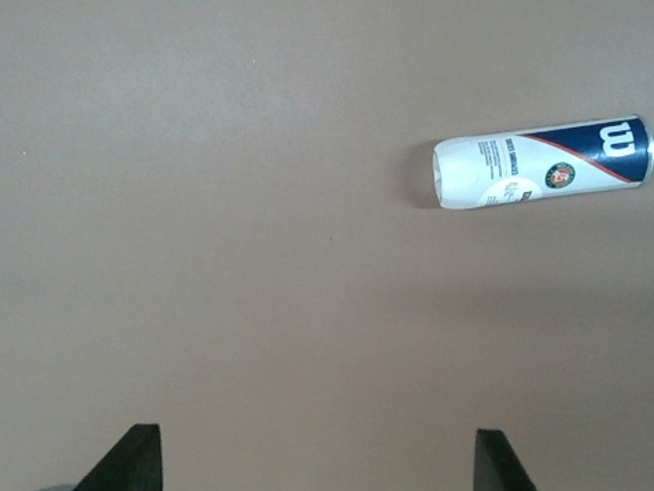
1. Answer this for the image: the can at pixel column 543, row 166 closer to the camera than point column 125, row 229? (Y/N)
Y.
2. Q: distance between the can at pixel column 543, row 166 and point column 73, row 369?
60.3cm.
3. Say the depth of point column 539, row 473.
65.7cm.
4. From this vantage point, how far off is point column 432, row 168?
59.7cm.
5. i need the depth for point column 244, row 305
64.3cm.
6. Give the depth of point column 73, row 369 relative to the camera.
67.5cm.
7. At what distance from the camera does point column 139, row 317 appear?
65.6cm.
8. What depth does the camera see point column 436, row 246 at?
61.4cm.
